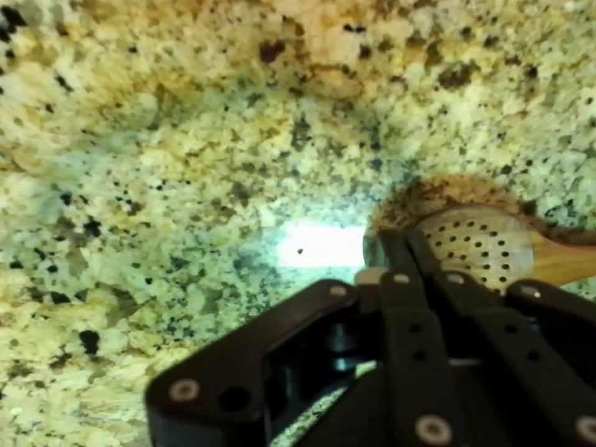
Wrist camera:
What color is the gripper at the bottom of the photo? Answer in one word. Black
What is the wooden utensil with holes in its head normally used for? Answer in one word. Cooking
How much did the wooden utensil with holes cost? Can't tell from the photo.
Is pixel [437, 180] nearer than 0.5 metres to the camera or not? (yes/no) yes
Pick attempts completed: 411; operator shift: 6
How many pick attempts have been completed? 411 pick attempts
